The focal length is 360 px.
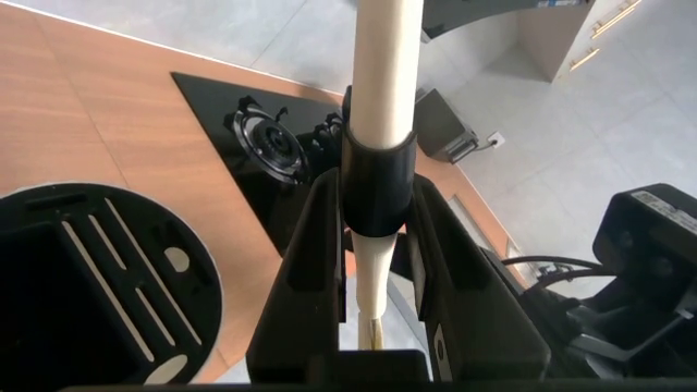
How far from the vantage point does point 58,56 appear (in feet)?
1.666

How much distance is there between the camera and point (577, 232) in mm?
1866

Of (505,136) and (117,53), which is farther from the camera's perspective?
(505,136)

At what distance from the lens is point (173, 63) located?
2.359ft

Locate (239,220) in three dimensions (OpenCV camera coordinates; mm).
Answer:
(-188, 38, 606)

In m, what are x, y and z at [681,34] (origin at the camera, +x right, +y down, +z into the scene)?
(1.420, -0.698, 1.497)

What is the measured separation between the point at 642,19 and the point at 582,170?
707mm

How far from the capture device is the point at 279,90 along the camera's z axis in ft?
3.206

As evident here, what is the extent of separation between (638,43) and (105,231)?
2254mm

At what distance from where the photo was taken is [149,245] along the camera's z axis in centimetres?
22.4

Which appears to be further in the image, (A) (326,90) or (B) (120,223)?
(A) (326,90)

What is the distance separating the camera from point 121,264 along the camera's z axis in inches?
8.02

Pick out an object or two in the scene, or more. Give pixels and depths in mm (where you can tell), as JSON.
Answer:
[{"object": "knife", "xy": [383, 65]}, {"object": "black band", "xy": [379, 191]}, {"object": "black hob", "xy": [272, 142], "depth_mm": 798}]

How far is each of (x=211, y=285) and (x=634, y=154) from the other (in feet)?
7.025

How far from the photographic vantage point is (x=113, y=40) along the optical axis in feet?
2.030

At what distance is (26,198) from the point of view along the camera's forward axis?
0.186m

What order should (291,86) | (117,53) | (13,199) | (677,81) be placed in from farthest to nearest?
1. (677,81)
2. (291,86)
3. (117,53)
4. (13,199)

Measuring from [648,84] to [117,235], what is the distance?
2.236 metres
